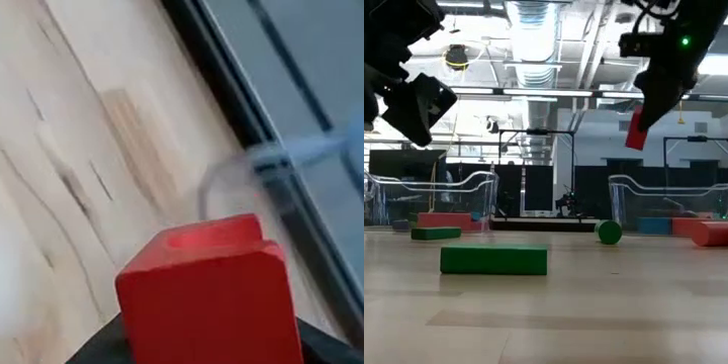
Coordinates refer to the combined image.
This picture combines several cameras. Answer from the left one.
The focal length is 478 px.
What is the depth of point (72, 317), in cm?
27.5
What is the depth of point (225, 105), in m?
0.378
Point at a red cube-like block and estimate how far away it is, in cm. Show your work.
Position in the image: (213, 338)
Edge pixels: (128, 338), (292, 305)
Size in pixels = sqrt((292 - 128)**2 + (338 - 305)**2) = 167 px
Physical size ~ 2.9 cm
Depth = focal length * physical size / size in pixels = 478 * 2.9 / 167 = 8.3 cm
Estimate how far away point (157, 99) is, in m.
0.351
